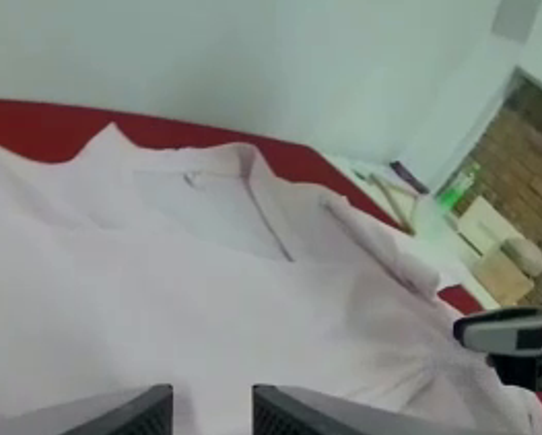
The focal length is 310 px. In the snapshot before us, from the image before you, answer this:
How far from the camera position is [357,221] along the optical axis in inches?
17.61

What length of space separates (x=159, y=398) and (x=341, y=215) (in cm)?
38.4

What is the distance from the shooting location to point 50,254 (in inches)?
5.57

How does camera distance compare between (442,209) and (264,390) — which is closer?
(264,390)

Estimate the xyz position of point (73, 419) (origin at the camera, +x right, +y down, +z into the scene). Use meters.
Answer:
(-0.055, 0.059, 0.068)

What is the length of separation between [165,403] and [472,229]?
1.039 meters

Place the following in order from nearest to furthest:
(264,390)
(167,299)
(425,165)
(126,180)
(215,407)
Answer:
(264,390)
(215,407)
(167,299)
(126,180)
(425,165)

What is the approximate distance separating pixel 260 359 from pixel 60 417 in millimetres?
125

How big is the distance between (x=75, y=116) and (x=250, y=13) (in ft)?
0.942

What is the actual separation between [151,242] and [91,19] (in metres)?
0.276

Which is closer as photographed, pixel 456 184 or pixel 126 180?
pixel 126 180

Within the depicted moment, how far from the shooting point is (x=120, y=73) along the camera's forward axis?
0.345m

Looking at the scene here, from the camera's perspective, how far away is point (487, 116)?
48.54 inches

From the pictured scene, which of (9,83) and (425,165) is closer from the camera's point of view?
(9,83)

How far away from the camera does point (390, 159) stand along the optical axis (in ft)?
4.028

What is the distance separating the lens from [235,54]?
0.450 m

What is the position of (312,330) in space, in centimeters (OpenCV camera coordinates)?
(3.1, 8.1, 21.8)

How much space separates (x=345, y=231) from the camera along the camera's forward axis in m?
0.421

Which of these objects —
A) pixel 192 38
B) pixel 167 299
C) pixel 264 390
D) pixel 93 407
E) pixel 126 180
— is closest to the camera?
pixel 93 407

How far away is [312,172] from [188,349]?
470 millimetres

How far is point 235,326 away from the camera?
0.184 meters

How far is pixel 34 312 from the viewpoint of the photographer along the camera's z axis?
113 millimetres

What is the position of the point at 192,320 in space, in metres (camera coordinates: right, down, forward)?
(-0.044, 0.060, 0.170)
